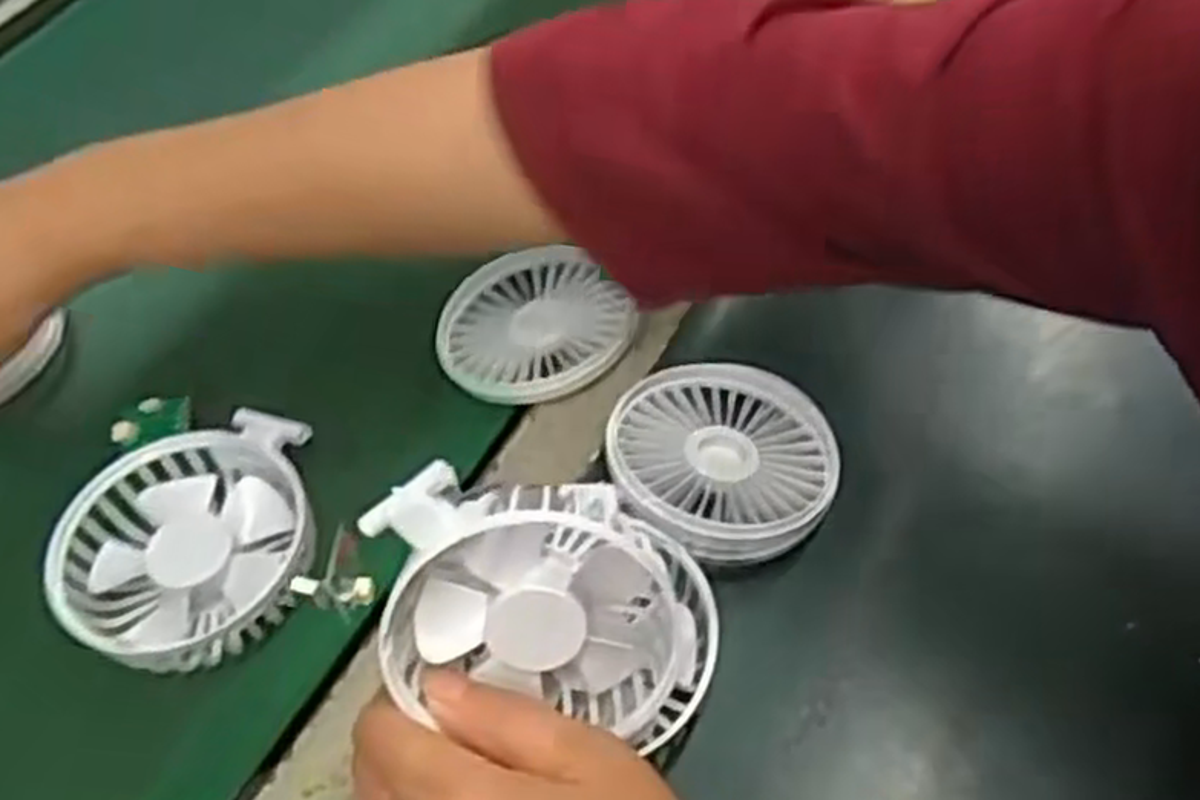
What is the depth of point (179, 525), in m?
0.411
